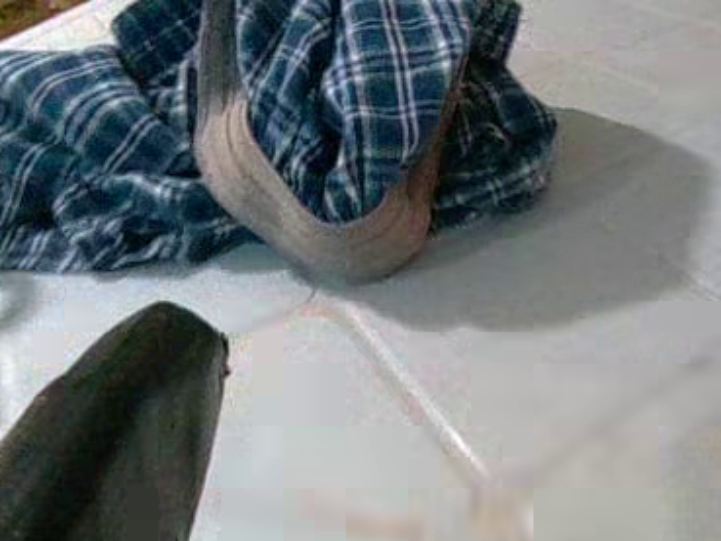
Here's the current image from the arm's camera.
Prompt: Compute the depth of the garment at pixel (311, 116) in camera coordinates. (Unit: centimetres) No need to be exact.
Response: About 26 centimetres.

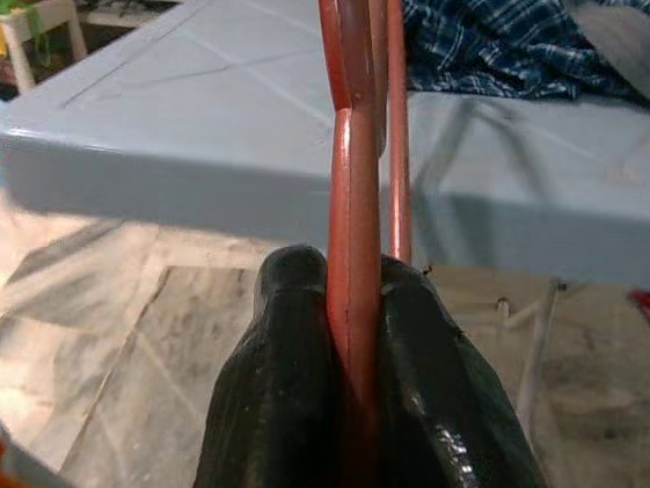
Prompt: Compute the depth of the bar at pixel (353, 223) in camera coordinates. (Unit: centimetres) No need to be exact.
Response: About 7 centimetres.

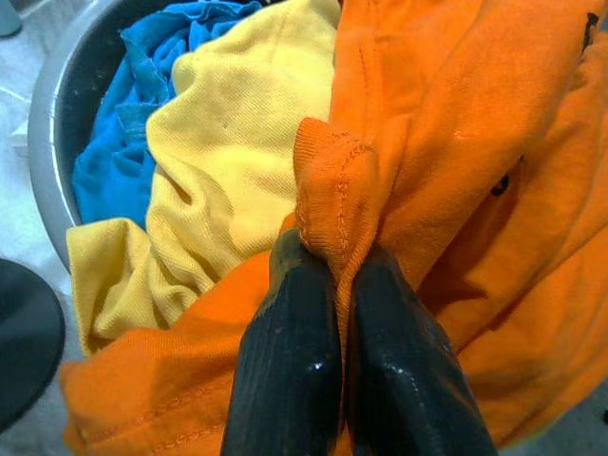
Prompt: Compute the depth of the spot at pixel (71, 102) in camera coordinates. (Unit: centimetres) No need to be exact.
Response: About 22 centimetres.

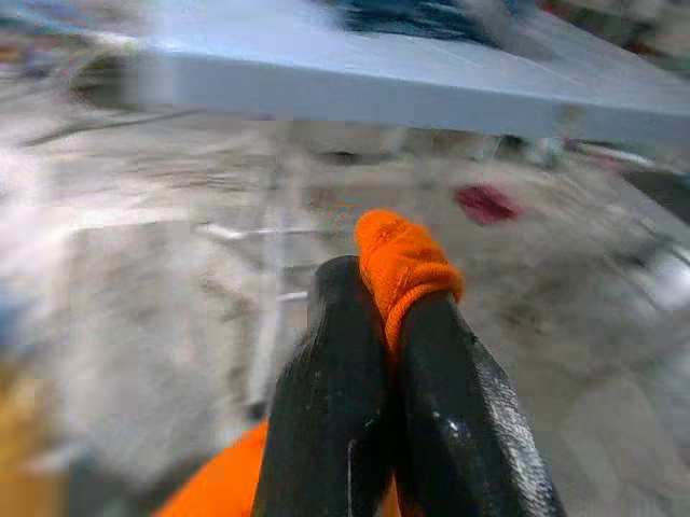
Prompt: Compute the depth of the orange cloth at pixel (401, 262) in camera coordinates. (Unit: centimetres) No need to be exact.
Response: About 7 centimetres.

